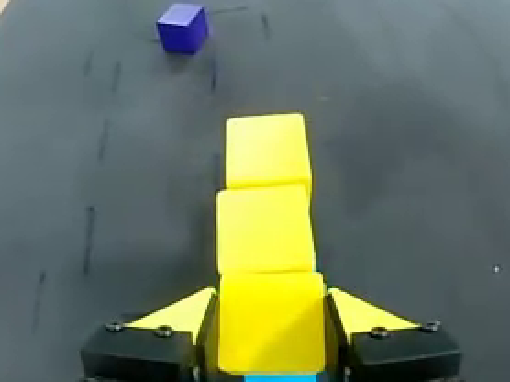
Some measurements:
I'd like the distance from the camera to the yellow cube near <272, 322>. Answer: 10.0 cm.
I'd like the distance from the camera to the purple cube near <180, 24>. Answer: 29.1 cm.
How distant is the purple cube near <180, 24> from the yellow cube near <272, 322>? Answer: 25.1 cm.
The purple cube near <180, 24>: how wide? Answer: 4.3 cm.
